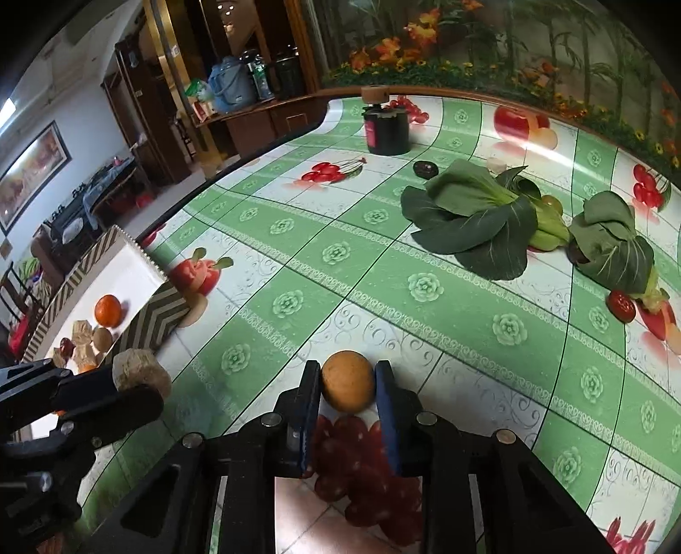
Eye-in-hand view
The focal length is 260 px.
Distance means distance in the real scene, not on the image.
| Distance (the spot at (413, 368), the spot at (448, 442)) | 0.063 m |
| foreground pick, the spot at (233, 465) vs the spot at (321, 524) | The spot at (233, 465) |
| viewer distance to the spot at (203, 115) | 1.286 m |
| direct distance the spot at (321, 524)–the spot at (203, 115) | 2.086 m |
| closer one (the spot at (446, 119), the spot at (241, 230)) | The spot at (241, 230) |
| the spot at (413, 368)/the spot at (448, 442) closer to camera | The spot at (448, 442) |
